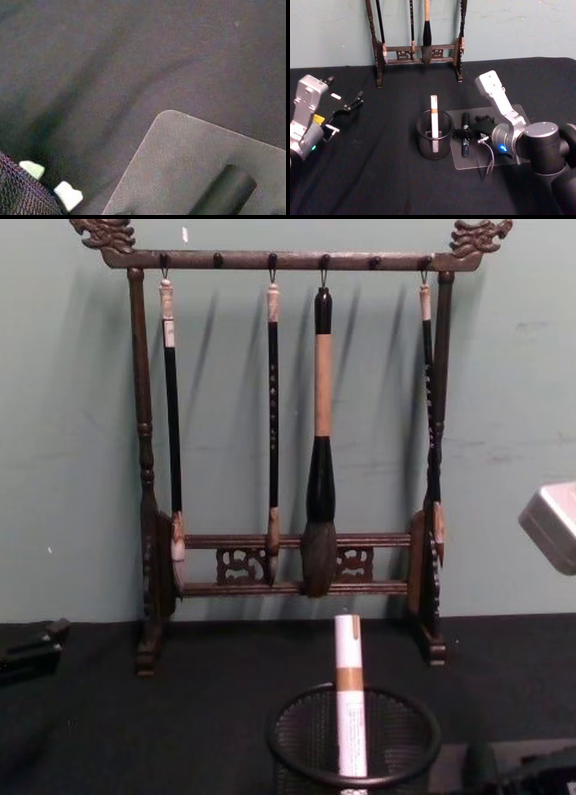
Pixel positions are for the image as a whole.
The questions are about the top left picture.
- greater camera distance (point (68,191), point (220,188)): Point (68,191).
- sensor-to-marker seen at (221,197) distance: 0.173 metres.
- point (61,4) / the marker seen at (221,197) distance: 0.196 metres.
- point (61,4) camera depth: 0.287 metres.
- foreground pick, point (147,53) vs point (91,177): Point (91,177).
